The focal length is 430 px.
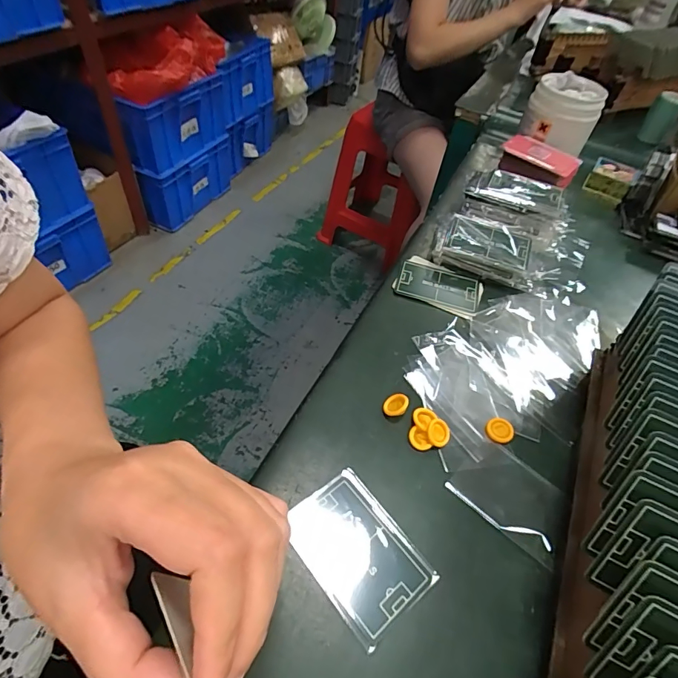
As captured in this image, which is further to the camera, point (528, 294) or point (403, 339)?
point (528, 294)

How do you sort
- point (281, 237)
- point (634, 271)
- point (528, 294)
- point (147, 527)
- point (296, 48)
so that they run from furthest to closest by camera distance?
point (296, 48) → point (281, 237) → point (634, 271) → point (528, 294) → point (147, 527)

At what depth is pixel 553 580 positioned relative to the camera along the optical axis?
10.42 inches

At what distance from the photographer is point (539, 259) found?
1.552 feet

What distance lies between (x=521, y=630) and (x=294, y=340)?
3.674 ft

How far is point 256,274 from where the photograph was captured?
1521mm

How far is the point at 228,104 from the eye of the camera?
5.440 ft

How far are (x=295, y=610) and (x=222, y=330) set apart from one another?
1.157 meters

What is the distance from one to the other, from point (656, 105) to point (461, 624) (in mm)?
761

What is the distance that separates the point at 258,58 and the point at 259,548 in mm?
2042

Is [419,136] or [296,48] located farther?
[296,48]

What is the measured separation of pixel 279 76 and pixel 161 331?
4.681 ft

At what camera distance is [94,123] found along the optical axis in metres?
1.306

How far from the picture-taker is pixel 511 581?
0.269 metres

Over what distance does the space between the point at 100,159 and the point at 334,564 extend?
1599 millimetres

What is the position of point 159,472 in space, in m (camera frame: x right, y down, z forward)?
(-0.063, 0.047, 0.150)

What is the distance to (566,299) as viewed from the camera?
0.439m

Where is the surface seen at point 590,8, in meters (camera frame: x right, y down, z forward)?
(0.696, -0.914, 1.178)

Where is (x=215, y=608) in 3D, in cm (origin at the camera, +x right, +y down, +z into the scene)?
(-3.7, 8.1, 12.8)

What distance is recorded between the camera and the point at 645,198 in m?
0.570

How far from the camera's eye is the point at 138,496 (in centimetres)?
14.0

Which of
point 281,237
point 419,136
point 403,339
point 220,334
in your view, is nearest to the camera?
point 403,339

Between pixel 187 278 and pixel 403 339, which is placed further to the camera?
pixel 187 278
